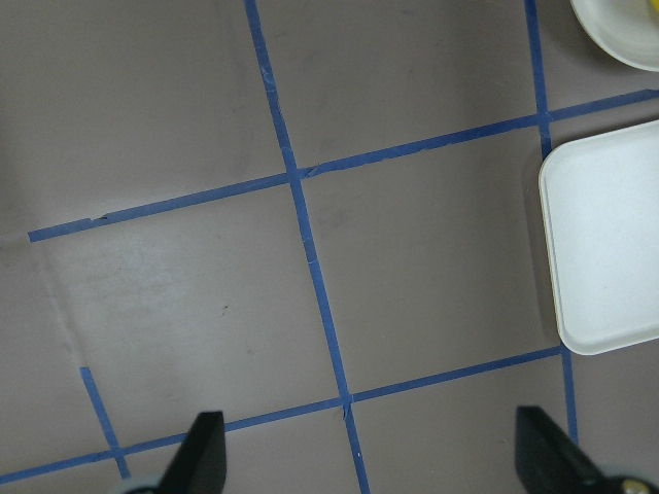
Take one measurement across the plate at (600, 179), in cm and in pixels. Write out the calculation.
Actual span: about 22.4 cm
Edges: (599, 135), (599, 352)
Span in the image = 352 - 135 = 217 px
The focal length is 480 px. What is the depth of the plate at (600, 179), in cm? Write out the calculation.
Distance from the camera = focal length * actual span / span in the image = 480 * 22.4 / 217 = 49.5 cm
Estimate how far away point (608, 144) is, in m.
0.451
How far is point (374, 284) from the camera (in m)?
0.473
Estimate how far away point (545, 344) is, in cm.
50.1
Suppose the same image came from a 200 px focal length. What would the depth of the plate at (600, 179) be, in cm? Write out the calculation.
Distance from the camera = focal length * actual span / span in the image = 200 * 22.4 / 217 = 20.6 cm
